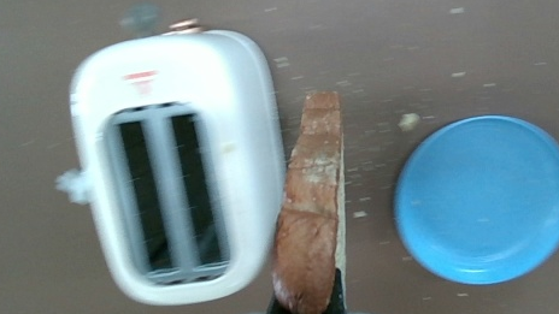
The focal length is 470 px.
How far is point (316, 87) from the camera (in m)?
0.517
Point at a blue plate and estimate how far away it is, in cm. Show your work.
Position in the image: (487, 190)
Edge pixels: (486, 117), (486, 283)
Apparent size = 283 - 117 = 166 px
True size ≈ 19.4 cm
Distance = focal length × true size / apparent size = 470 × 19.4 / 166 = 54.9 cm
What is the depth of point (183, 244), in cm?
37.8
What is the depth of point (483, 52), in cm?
51.3
